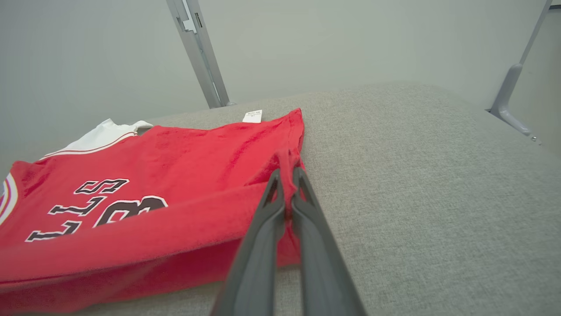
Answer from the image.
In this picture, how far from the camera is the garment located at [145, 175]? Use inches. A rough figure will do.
~10 inches
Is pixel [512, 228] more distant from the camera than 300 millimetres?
no
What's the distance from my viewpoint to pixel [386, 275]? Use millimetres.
~146 millimetres
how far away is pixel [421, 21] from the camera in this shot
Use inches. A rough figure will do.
~23 inches
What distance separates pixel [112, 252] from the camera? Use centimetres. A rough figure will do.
~12 centimetres
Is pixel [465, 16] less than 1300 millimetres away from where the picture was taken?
yes
